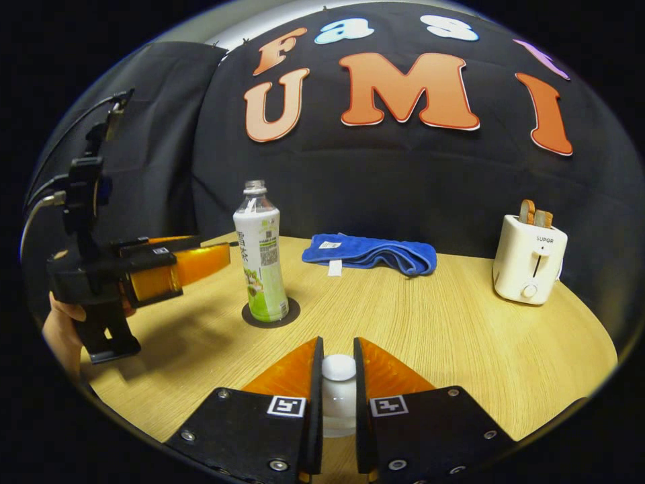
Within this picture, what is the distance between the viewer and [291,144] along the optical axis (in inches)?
24.60

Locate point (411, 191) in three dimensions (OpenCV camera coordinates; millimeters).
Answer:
(234, -155, 520)

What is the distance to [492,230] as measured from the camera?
440mm

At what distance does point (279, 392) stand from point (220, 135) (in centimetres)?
103.0

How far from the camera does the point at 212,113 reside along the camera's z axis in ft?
2.50

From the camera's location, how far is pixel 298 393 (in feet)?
0.26

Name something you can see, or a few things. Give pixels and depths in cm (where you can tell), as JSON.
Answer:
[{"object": "folded blue towel", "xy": [371, 251], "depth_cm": 51.2}, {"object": "wooden table", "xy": [441, 336], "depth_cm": 24.2}, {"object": "white teacup lid", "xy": [338, 368], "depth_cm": 10.8}, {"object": "cream toaster", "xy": [529, 258]}, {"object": "bottle", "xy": [260, 251], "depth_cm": 26.6}]

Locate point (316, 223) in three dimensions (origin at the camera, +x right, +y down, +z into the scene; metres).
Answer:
(-0.019, -0.068, 0.695)

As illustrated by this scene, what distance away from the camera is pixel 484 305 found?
0.952 feet

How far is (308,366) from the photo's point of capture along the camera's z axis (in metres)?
0.11

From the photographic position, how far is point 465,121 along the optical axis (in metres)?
0.36

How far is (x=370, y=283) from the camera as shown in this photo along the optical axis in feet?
1.40

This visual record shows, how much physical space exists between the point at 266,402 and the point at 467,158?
1.977 feet

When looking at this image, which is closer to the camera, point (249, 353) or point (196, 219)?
point (249, 353)

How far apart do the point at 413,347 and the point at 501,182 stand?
48.8cm

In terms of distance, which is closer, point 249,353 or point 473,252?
point 249,353

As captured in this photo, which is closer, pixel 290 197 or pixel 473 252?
pixel 473 252

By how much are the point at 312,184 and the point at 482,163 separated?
502mm
